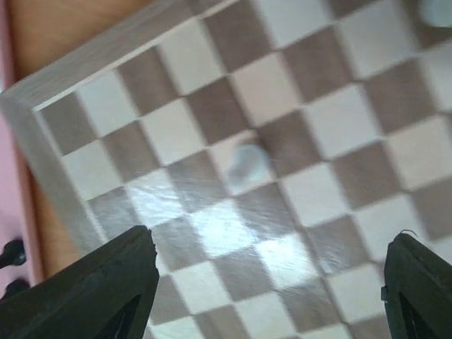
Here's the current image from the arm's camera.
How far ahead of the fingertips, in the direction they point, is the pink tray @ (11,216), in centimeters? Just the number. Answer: 12.3
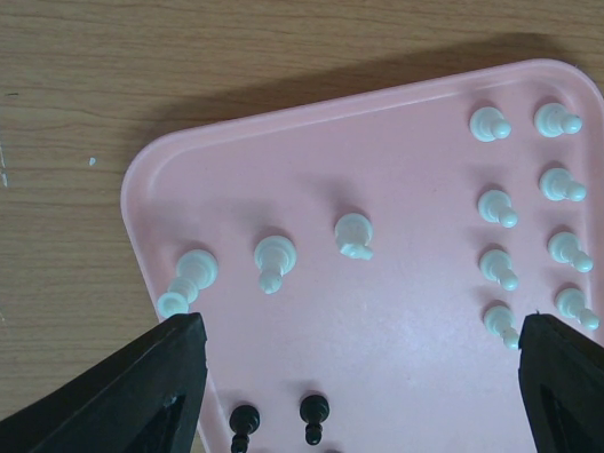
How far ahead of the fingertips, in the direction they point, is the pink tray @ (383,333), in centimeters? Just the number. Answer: 10.5
